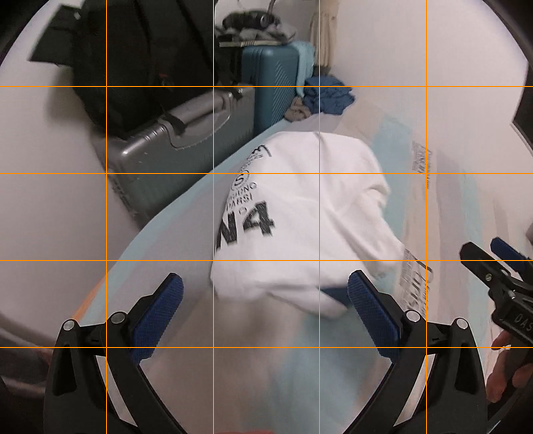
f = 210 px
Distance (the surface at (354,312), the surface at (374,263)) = 9.4 centimeters.
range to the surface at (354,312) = 28.8 centimeters.
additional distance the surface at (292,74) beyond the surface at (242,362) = 38.4 centimeters.
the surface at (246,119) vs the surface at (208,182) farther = The surface at (246,119).
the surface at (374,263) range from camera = 25.8 centimeters.
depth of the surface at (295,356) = 24.0 centimeters.
